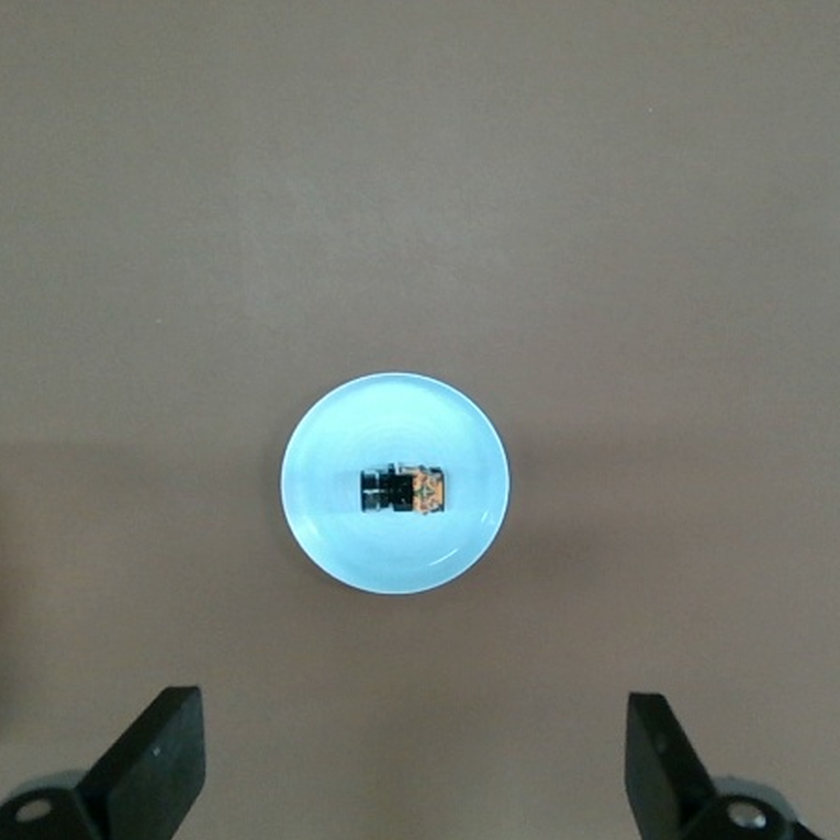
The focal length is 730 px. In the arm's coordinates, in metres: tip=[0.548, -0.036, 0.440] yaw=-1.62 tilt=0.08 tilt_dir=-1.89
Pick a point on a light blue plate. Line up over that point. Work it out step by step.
Light blue plate: at (392, 417)
Where the gripper would land: (410, 447)
Gap right in the image ≈ -0.014 m
Gap up in the image ≈ 0.025 m
Image right, in the arm's axes = (cos(yaw), sin(yaw)) = (cos(-1.62), sin(-1.62)) = (-0.049, -0.999)
Image up, in the arm's axes = (-sin(yaw), cos(yaw)) = (0.999, -0.049)
Move = gap right × image right + gap up × image up = -0.014 × (-0.049, -0.999) + 0.025 × (0.999, -0.049) = (0.026, 0.013) m
Goal = tip + move = (0.548, -0.036) + (0.026, 0.013) = (0.574, -0.023) m
Distance to move = √(0.026² + 0.013²) = 0.029 m
Lined up before moving (within 0.02 m)? 0.029 ≥ 0.02, so no
